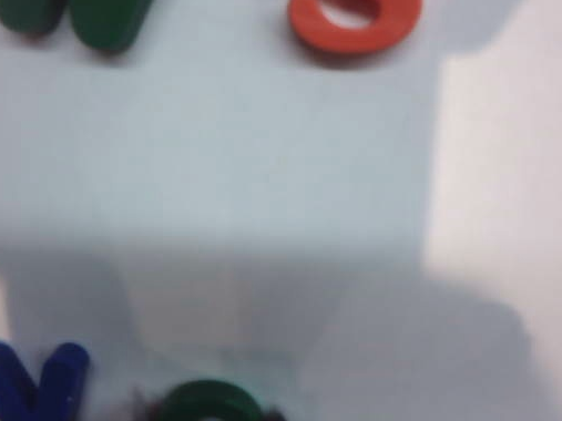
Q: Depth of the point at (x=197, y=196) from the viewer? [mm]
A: Looks like 89 mm.
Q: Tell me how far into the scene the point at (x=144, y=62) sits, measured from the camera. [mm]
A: Close to 83 mm.
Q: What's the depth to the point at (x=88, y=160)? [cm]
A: Roughly 8.8 cm.
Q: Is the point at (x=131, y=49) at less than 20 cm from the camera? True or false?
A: True.
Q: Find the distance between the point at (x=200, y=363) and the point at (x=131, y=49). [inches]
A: Straight line: 2.3 in.
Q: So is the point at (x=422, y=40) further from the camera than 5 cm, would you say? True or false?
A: True.
